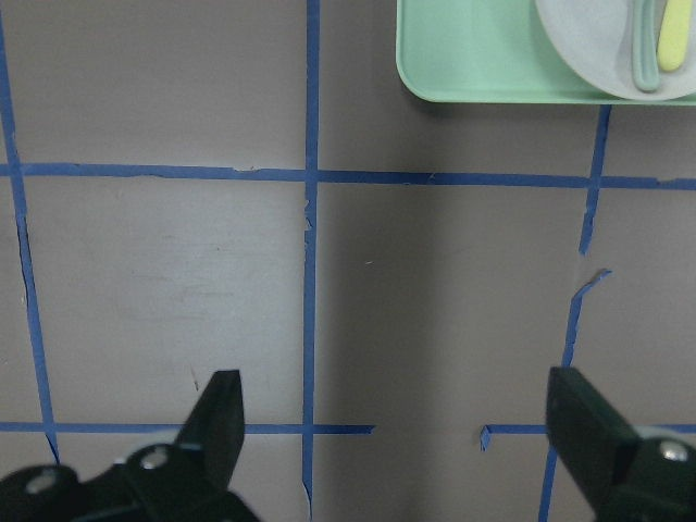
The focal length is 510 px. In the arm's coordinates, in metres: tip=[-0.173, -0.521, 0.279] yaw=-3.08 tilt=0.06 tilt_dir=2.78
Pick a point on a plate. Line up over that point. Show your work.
Plate: pixel (591, 32)
Where the gripper would land: (358, 229)
Gap right in the picture ≈ 0.184 m
Gap up in the picture ≈ 0.153 m
Picture right, in the arm's axes = (cos(yaw), sin(yaw)) = (cos(-3.08), sin(-3.08)) = (-0.998, -0.062)
Picture up, in the arm's axes = (-sin(yaw), cos(yaw)) = (0.062, -0.998)
Move = gap right × picture right + gap up × picture up = 0.184 × (-0.998, -0.062) + 0.153 × (0.062, -0.998) = (-0.174, -0.164) m
Goal = tip + move = (-0.173, -0.521) + (-0.174, -0.164) = (-0.347, -0.685) m
Length of the move = √((-0.174)² + (-0.164)²) = 0.239 m
Lined up already (within 0.02 m)? 0.239 ≥ 0.02, so no
